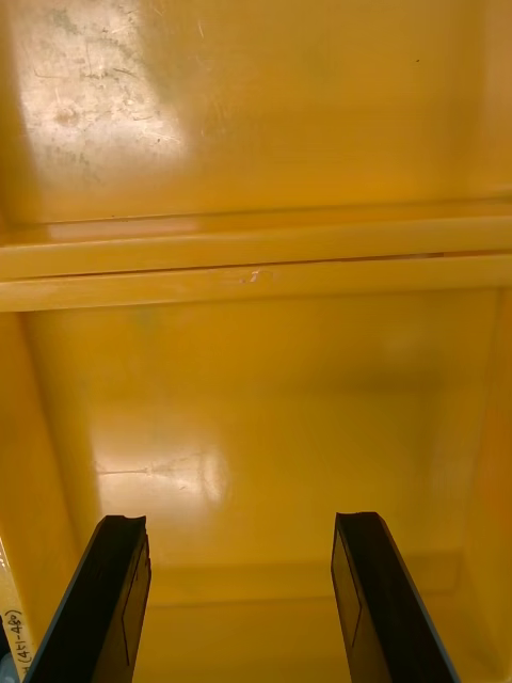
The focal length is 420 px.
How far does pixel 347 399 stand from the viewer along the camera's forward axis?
0.28 meters

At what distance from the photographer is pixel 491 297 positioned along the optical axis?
0.26 m

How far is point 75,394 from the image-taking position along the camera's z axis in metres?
0.28

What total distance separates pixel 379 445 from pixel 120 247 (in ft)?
0.72

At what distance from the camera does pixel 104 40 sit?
0.21 metres

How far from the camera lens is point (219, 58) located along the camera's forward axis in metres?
0.22

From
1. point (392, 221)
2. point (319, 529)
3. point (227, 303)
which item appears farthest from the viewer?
point (319, 529)

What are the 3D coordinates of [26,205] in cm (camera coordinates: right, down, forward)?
(-12.8, -7.3, 24.2)

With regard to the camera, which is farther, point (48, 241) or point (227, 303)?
point (227, 303)

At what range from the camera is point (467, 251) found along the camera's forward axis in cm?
18.9

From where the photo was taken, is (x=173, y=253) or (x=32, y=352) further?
(x=32, y=352)

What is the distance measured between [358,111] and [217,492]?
0.865 ft

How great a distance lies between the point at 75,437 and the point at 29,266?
5.80 inches

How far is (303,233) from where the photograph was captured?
0.608ft

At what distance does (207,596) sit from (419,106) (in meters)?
0.38

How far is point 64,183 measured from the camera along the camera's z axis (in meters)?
0.24

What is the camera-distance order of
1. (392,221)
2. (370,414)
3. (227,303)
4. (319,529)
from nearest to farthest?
(392,221) → (227,303) → (370,414) → (319,529)

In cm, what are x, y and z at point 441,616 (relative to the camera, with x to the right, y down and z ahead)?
(15.0, 21.9, 31.9)

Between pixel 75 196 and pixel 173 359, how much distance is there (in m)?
0.11

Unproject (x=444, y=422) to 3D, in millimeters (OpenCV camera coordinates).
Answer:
(137, 63, 288)

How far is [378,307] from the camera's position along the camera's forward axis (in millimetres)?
261

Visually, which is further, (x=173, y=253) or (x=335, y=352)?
(x=335, y=352)

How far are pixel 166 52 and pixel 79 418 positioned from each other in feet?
0.75
